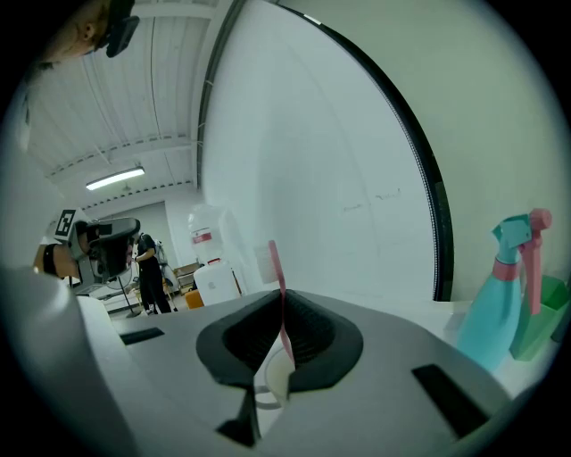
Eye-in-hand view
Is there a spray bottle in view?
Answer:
Yes, a spray bottle stands on the right side.
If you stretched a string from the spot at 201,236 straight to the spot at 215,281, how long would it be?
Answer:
Just about 14.4 inches.
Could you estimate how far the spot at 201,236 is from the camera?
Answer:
I'd say 38.0 inches.
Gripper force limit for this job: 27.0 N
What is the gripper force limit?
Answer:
27.0 N
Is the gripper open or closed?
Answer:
Closed on a thin pink object
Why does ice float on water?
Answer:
Ice floats because it is less dense than liquid water.
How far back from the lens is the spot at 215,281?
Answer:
That's 36.8 inches.
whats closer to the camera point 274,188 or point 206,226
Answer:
It's point 274,188.
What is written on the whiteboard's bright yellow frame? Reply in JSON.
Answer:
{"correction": "The whiteboard's frame is black, not yellow, and no writing is readable on it."}
